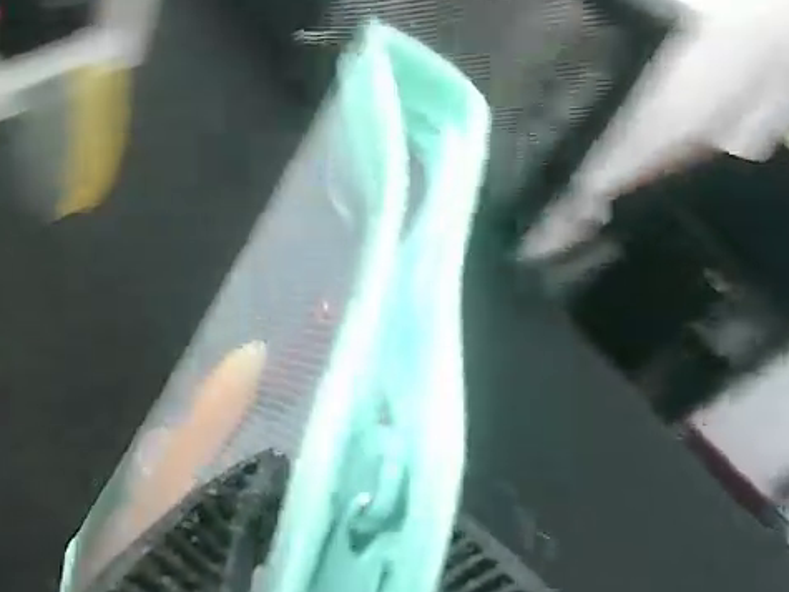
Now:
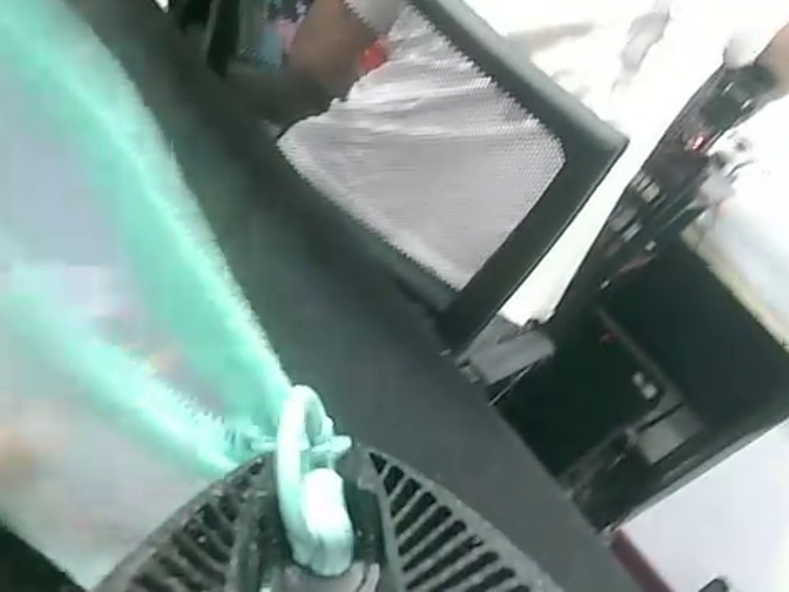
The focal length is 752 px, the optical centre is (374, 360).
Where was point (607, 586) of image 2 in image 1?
[685, 488]
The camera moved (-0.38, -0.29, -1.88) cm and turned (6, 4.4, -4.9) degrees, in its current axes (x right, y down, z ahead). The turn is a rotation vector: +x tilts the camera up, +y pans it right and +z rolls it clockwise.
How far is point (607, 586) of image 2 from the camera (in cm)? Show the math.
In image 1: (685, 488)
Lens distortion: small
Corrected for the turn = (685, 488) rotated by (-6, -4.4, 4.9) degrees = (611, 590)
Disparity in x = 611 - 607 = 4 px, too small to triangulate
Depth by eye ≈ 50.7 cm
